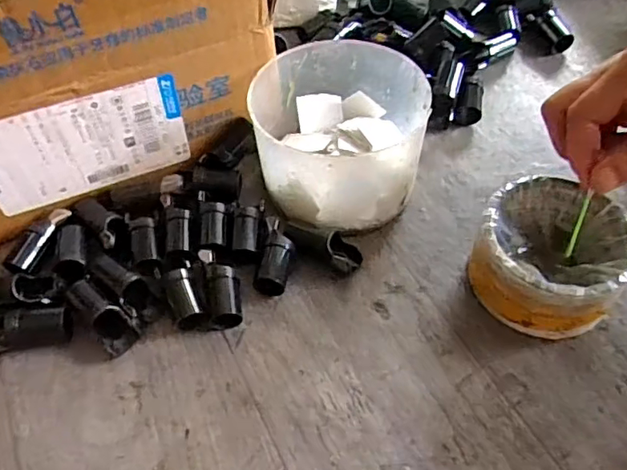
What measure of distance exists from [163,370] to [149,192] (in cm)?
12.9

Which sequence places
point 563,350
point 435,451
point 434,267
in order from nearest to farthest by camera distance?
point 435,451 → point 563,350 → point 434,267

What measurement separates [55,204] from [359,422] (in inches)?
9.75

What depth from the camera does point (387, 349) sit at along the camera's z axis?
0.333m

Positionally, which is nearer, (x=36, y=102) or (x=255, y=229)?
(x=36, y=102)

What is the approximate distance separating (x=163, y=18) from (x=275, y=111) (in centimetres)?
11.1

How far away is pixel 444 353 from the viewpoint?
331 mm

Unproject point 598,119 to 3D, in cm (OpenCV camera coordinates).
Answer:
(15.8, -6.4, 31.3)

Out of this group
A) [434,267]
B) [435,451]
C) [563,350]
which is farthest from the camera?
[434,267]

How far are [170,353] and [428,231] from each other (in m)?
0.186

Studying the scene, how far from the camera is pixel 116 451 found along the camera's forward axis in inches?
11.98

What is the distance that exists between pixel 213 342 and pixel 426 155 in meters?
0.210

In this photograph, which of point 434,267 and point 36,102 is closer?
point 36,102

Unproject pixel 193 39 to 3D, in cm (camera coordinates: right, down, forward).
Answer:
(-7.3, -11.8, 34.1)

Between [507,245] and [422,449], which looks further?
[507,245]

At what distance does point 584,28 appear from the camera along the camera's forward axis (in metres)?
0.513

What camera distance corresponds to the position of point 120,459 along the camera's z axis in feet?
0.989

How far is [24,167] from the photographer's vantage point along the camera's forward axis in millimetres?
354

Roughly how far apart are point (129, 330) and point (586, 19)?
0.478 meters

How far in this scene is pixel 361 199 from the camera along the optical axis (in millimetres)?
365

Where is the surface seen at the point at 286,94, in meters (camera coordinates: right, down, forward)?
(-0.019, -0.102, 0.408)

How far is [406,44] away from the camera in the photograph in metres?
0.465

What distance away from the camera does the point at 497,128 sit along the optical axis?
44.1 cm
